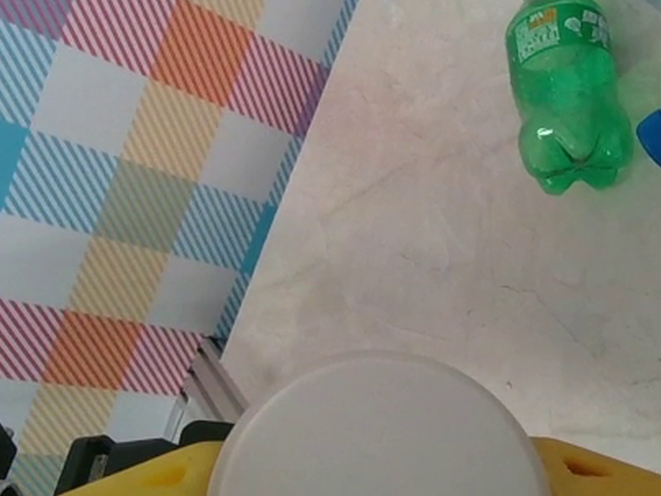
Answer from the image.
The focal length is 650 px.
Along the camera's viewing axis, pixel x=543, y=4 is 37cm out.
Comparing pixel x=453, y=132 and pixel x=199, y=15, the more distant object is pixel x=199, y=15.
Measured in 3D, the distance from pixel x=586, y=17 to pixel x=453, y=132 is 16cm.
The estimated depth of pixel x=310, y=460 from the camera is 7cm.
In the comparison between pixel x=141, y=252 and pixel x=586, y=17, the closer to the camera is pixel x=586, y=17.
